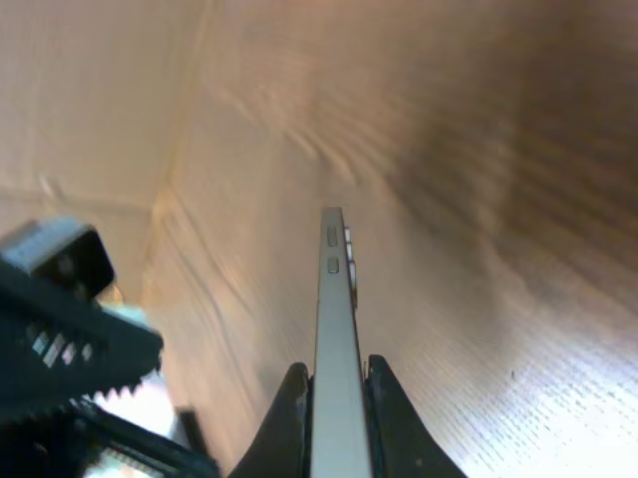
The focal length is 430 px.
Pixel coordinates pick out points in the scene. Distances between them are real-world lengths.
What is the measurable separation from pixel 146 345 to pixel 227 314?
1.285 feet

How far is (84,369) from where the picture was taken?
126 millimetres

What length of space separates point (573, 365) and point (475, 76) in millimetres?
168

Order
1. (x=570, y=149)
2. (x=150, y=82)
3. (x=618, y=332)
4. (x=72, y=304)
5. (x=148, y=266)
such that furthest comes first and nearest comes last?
(x=148, y=266) > (x=150, y=82) > (x=570, y=149) > (x=618, y=332) > (x=72, y=304)

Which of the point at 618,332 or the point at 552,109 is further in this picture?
the point at 552,109

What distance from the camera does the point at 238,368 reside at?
47.8 centimetres

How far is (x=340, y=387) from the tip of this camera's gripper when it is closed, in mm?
17

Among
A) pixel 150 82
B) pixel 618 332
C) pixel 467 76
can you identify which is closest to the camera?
pixel 618 332

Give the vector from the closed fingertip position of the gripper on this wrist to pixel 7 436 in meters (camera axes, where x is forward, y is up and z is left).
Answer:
(0.082, -0.047, 0.129)

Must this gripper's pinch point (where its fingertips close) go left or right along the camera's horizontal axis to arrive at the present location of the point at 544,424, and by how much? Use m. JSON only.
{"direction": "right", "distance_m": 0.106}

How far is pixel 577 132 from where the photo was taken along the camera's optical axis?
7.97 inches

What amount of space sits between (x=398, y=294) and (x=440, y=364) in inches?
2.15

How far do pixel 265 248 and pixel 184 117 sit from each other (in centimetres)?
41.5

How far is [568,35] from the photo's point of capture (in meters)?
0.21

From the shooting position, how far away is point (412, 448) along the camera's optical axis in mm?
62

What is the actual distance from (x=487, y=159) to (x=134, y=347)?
0.666 feet

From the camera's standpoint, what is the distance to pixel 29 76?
64.1cm

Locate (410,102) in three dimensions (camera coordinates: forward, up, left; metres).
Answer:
(0.298, 0.095, -0.063)

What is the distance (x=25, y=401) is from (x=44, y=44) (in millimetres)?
689

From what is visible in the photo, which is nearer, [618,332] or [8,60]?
[618,332]

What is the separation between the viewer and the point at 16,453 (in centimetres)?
18.2

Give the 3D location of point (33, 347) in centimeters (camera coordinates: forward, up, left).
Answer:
(12.9, -3.2, 8.5)

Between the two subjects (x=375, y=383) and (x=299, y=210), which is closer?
(x=375, y=383)

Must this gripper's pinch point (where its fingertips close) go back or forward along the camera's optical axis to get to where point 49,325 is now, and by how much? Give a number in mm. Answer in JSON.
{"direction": "forward", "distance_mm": 37}

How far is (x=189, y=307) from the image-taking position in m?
0.63

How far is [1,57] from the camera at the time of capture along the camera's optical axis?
61.6cm

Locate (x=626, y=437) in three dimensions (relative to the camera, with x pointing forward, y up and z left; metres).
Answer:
(0.174, -0.081, -0.126)
